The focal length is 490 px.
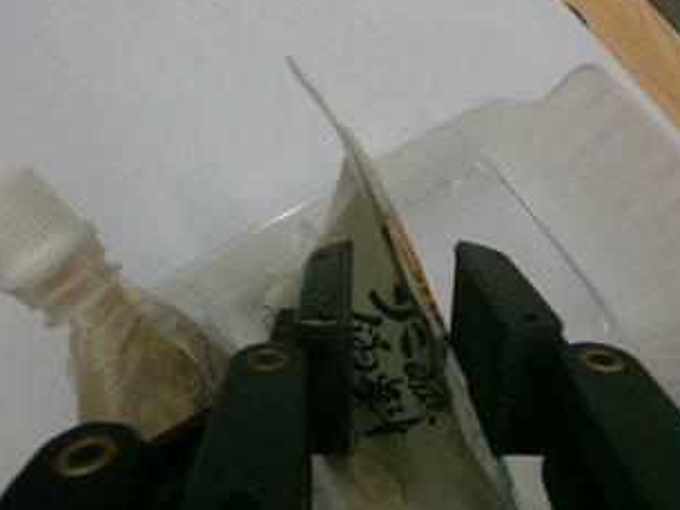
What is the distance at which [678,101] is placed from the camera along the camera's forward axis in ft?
1.111

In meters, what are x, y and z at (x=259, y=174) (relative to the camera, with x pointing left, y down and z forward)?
(0.045, -0.045, 0.273)

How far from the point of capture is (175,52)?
0.295 meters

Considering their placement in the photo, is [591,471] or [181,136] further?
[181,136]

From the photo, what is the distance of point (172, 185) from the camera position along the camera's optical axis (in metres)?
0.268

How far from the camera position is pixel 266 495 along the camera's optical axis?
49 millimetres

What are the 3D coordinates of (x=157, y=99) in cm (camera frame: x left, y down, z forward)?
(10.6, -9.1, 28.4)

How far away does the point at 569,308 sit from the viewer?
261mm

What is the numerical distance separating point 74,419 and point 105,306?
0.548 ft

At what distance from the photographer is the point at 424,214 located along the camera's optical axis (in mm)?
273

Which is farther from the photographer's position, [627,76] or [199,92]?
[627,76]

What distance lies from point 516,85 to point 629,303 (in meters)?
0.152

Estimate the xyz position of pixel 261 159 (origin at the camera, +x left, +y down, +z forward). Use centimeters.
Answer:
(4.4, -5.4, 27.7)

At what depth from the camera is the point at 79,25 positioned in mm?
296

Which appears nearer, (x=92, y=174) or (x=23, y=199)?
(x=23, y=199)

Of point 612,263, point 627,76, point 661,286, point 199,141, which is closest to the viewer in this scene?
point 661,286

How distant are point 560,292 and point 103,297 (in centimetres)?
23.8

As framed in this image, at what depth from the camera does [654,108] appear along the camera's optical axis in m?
0.311

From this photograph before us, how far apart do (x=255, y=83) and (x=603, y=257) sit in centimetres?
22.3

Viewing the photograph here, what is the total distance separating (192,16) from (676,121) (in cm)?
33.8

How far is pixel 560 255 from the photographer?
0.887ft

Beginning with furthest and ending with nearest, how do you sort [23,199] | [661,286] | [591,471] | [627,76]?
[627,76] > [661,286] > [23,199] > [591,471]

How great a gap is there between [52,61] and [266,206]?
15.5 centimetres
